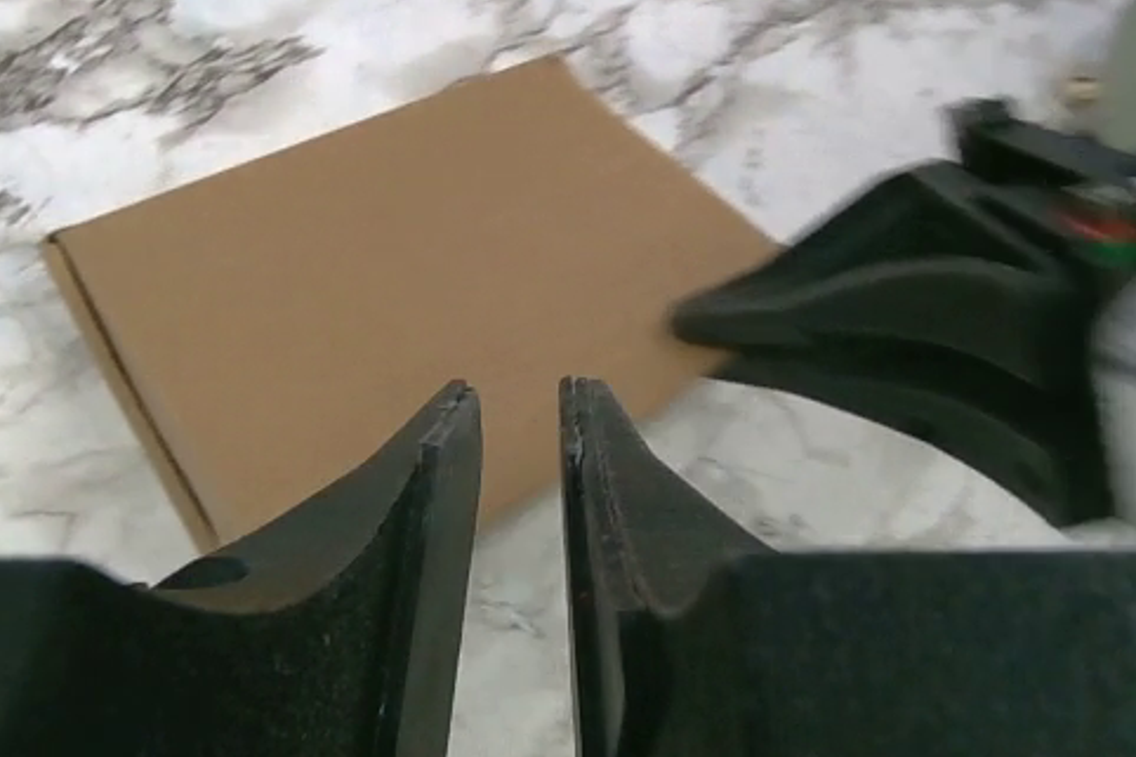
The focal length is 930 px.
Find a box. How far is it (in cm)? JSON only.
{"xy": [491, 234], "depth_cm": 30.0}
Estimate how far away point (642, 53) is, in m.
0.433
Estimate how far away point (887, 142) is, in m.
0.477
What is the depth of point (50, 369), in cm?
29.2
